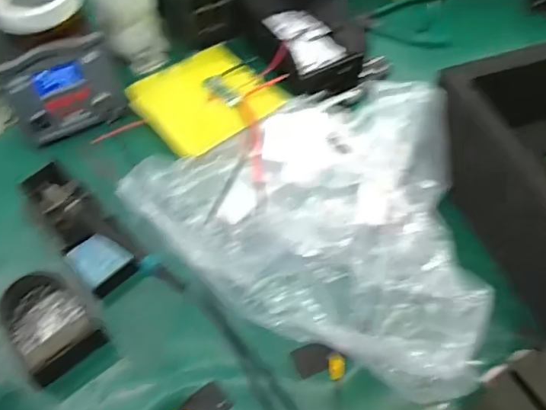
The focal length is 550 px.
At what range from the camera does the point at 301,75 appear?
696 mm

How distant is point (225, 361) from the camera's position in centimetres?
53.3

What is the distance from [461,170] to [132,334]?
380 mm

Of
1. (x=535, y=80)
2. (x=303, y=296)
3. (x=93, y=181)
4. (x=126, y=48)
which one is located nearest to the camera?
(x=303, y=296)

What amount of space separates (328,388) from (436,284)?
13.9 centimetres

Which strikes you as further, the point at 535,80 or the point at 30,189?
the point at 535,80

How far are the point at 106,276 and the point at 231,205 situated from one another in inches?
5.82

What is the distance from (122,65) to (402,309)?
474 mm

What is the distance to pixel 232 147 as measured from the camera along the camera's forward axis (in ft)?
2.060

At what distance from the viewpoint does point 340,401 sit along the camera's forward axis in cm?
47.7

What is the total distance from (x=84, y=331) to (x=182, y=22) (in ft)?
1.434

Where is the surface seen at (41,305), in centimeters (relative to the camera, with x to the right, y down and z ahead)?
(-23.7, 10.2, 54.8)

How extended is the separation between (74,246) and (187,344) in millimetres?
157

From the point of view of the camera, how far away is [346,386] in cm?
48.5

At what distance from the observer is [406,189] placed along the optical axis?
570 mm

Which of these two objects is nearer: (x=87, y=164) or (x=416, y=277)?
(x=416, y=277)

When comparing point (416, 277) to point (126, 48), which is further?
point (126, 48)

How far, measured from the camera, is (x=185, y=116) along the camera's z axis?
0.737m

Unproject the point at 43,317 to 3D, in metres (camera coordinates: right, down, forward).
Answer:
(-0.232, 0.114, 0.542)

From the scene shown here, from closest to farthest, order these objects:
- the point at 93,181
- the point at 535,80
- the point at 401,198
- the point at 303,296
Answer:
the point at 303,296 < the point at 401,198 < the point at 93,181 < the point at 535,80

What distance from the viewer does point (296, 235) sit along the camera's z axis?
0.528m

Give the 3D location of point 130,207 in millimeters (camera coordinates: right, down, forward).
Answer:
(-136, 3, 519)

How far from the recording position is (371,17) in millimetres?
812
